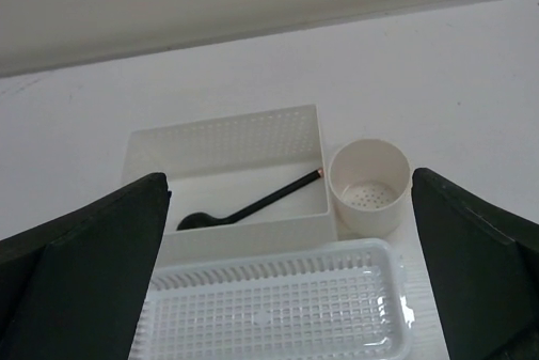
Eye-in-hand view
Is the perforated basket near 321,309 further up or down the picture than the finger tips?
down
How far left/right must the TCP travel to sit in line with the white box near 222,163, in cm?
9.0 cm to the left
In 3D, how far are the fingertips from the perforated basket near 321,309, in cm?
30.0 cm
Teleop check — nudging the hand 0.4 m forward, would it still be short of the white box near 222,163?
no
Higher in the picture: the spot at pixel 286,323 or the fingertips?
the fingertips
